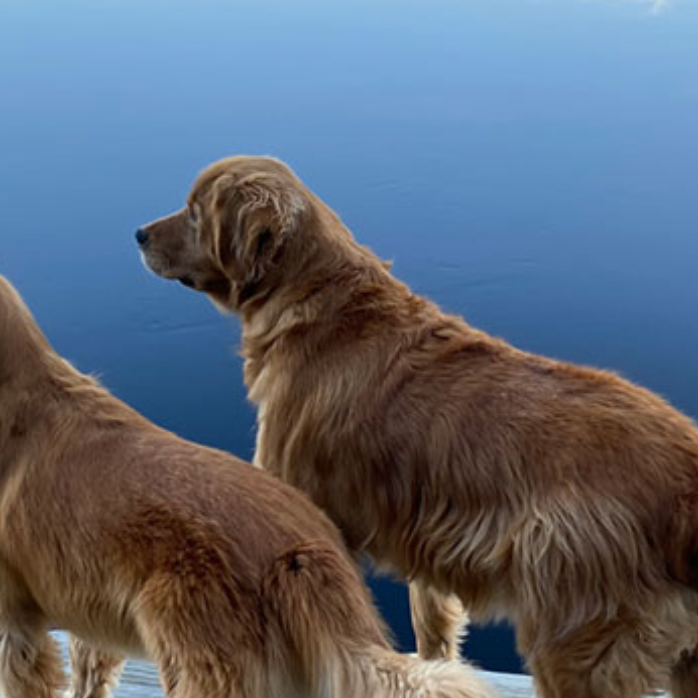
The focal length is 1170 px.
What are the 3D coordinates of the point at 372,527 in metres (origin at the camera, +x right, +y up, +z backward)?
(0.06, -0.49, -3.30)

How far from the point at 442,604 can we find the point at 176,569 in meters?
1.29

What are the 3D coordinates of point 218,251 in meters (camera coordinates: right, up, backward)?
(-0.40, 0.30, -3.57)

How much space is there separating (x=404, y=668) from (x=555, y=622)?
1.62 ft

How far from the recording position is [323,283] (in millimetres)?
3484

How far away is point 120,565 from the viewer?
2881 millimetres

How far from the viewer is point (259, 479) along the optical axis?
2.93m

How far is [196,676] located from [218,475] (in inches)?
19.1

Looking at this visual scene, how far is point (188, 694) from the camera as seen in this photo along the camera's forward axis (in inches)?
105

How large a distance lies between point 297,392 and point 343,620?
922 millimetres

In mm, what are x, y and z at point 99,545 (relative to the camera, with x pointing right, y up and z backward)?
(-612, -478, -2933)

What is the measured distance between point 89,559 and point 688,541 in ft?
4.73

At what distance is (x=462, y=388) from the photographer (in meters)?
3.12

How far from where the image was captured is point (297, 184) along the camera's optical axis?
3.56 m

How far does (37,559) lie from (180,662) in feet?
2.14

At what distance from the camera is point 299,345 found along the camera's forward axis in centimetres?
346

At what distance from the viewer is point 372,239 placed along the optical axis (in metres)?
8.85

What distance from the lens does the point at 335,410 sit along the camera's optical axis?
3.31 m
